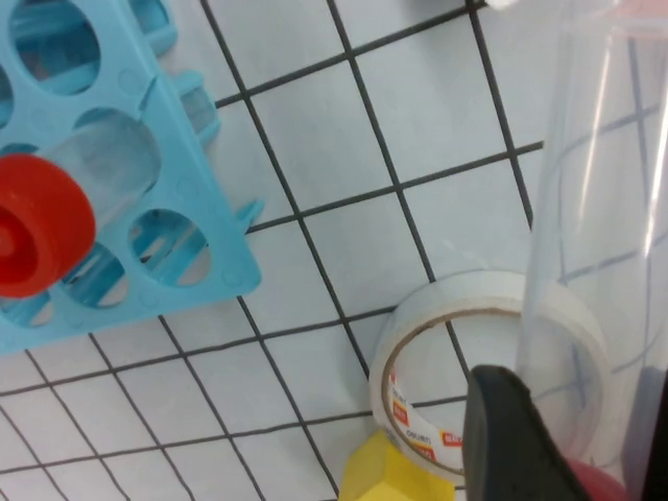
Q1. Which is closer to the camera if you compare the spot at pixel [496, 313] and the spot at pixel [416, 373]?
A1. The spot at pixel [496, 313]

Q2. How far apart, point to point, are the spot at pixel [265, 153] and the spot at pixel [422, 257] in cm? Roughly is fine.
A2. Roughly 7 cm

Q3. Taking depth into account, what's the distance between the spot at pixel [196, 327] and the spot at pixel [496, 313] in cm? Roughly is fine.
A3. Roughly 13 cm

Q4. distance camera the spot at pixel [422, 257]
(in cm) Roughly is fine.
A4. Roughly 24 cm

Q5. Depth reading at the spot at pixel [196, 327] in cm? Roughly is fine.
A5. Roughly 28 cm

